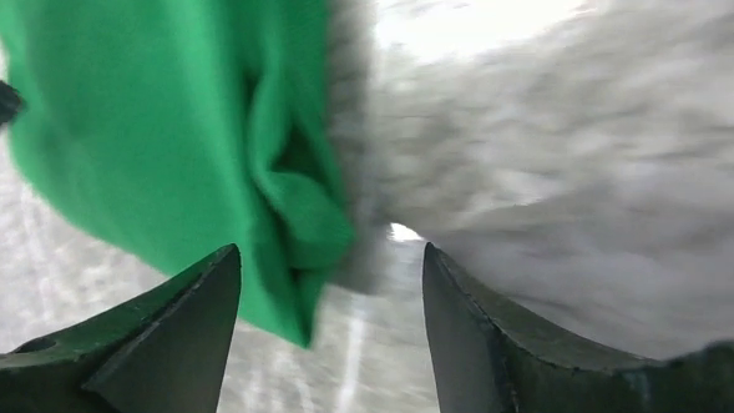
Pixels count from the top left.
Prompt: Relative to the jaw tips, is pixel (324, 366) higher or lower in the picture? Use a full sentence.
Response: Pixel (324, 366) is lower in the picture.

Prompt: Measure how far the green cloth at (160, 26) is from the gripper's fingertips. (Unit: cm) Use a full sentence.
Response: Distance from the claw tips to the green cloth at (160, 26) is estimated at 10.3 centimeters.

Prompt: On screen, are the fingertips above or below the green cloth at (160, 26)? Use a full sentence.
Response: The fingertips appear below the green cloth at (160, 26) in the picture.

